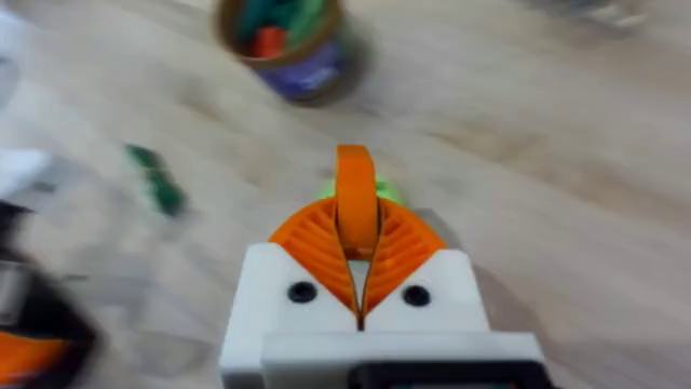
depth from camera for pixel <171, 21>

It's 22.9 inches away.

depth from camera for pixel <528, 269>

It's 13.5 inches away.

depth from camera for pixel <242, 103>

It's 19.6 inches away.

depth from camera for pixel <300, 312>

It's 5.2 inches away.

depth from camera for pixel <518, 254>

It's 13.7 inches away.

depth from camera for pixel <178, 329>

It's 16.9 inches away.

